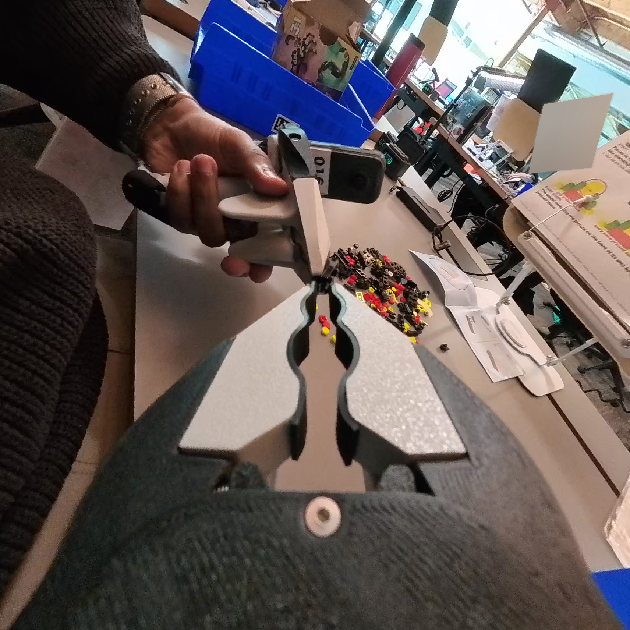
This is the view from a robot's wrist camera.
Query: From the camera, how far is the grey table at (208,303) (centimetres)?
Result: 25.6 centimetres
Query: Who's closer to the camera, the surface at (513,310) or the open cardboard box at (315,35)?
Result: the open cardboard box at (315,35)
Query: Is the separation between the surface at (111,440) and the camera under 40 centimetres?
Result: yes
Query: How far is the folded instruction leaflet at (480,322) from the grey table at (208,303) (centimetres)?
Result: 45.1 centimetres
